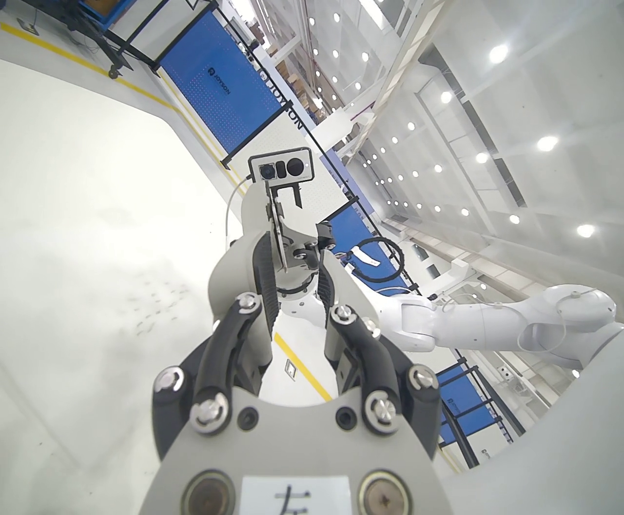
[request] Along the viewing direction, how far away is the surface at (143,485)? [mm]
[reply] 177
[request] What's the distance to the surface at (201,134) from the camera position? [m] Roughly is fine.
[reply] 3.05
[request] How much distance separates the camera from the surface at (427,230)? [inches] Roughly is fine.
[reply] 295
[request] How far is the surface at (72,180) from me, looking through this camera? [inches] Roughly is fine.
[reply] 11
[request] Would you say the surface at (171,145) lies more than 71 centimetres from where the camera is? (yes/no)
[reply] No.
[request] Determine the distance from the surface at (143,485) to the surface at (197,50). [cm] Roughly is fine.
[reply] 389
